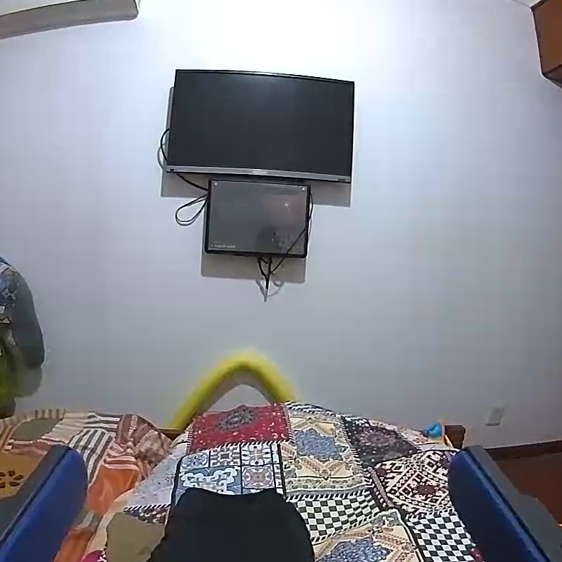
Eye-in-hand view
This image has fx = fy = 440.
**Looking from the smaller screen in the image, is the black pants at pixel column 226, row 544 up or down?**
down

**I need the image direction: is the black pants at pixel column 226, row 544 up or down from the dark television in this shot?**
down

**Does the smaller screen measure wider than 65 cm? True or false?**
false

